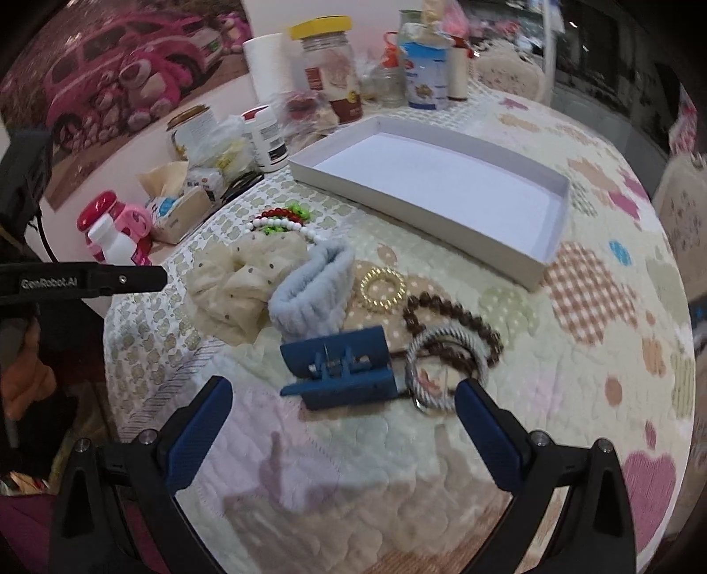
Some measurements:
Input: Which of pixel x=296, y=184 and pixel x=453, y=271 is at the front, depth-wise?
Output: pixel x=453, y=271
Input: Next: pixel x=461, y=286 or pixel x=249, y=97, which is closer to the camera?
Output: pixel x=461, y=286
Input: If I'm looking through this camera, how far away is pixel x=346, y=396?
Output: 0.159 m
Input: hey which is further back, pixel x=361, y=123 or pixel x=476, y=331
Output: pixel x=361, y=123
